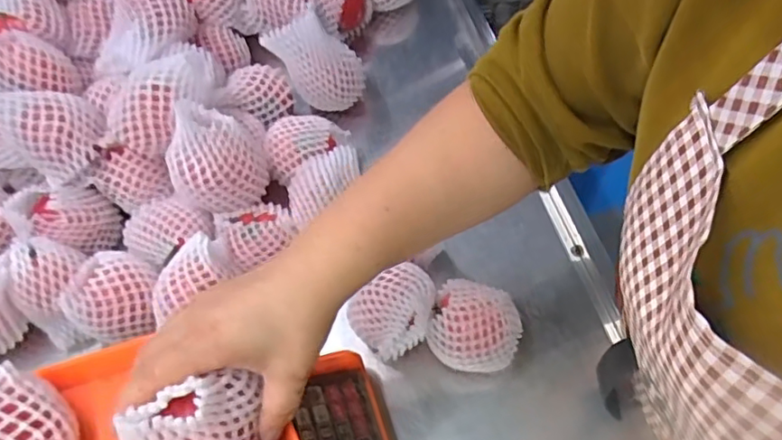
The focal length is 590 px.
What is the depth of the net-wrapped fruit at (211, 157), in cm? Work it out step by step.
Opposite edges: (214, 108), (214, 214)
True size ≈ 9.7 cm
Apparent size = 214 − 108 = 106 px
Distance from the camera = focal length × true size ÷ apparent size = 590 × 9.7 ÷ 106 = 54.0 cm
